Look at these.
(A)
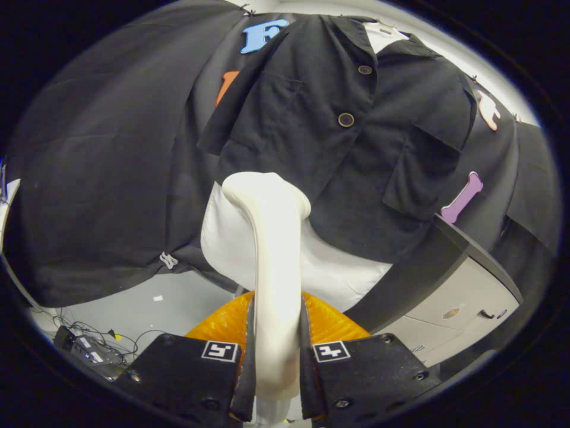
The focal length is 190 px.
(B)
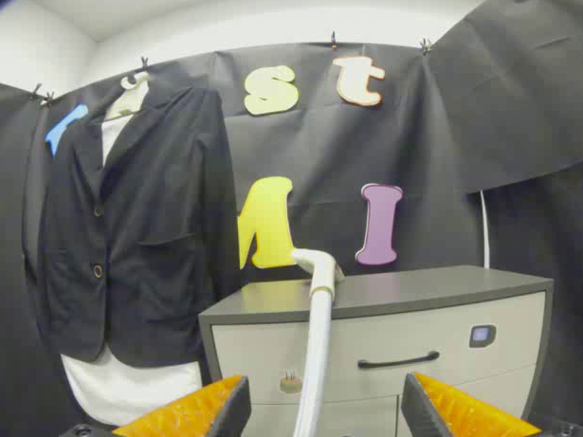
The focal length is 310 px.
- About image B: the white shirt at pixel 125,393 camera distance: 16 inches.
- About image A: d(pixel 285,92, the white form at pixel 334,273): 13 inches.
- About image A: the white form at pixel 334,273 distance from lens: 11 inches.
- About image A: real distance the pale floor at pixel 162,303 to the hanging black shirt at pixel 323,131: 50 inches.
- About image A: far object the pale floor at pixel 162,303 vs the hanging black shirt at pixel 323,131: The pale floor.
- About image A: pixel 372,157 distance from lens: 10 inches.
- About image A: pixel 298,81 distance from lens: 9 inches.
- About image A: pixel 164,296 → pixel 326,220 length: 47 inches.
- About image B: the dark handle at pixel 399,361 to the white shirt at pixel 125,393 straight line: 18 inches.
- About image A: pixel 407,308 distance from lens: 9 inches.
